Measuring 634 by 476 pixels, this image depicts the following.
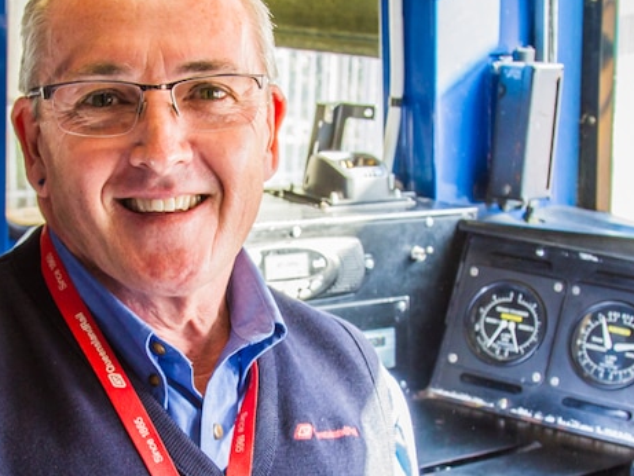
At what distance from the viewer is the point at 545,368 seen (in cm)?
276

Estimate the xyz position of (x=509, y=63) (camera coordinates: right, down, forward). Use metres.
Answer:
(0.54, -0.49, 2.97)

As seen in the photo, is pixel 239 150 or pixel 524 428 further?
pixel 524 428

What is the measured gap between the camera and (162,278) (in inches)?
55.2

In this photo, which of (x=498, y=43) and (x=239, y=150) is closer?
(x=239, y=150)

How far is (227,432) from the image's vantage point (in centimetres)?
144

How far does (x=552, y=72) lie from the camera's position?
291 cm

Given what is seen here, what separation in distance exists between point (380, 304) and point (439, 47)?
740mm

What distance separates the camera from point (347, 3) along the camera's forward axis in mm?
3519

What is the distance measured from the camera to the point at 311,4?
3608mm

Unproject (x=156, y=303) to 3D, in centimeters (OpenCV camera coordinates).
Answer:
(-23, 9, 148)

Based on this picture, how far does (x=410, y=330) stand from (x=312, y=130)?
0.66 metres

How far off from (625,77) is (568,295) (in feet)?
2.31

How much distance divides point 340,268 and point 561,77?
85cm

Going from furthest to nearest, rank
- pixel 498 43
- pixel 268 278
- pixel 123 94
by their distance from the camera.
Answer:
pixel 498 43
pixel 268 278
pixel 123 94

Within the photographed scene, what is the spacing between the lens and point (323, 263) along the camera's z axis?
8.67 ft

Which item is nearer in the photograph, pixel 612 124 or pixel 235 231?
pixel 235 231

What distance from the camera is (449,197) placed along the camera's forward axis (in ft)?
9.98

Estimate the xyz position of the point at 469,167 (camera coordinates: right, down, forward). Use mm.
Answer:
(438, -204, 3063)

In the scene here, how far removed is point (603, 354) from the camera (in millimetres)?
2685

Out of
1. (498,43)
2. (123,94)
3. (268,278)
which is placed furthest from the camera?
(498,43)

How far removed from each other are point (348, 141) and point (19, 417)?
1.98 m

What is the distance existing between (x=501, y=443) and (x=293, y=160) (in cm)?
148
